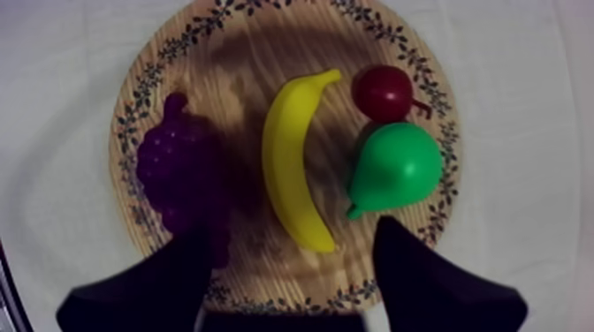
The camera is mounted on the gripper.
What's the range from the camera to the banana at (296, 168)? 24.8 cm
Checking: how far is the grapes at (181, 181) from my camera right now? 21.9 cm
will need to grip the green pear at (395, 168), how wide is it 7.0 cm
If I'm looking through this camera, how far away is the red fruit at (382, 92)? 24.8 cm
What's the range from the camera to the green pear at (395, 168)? 24.2 cm
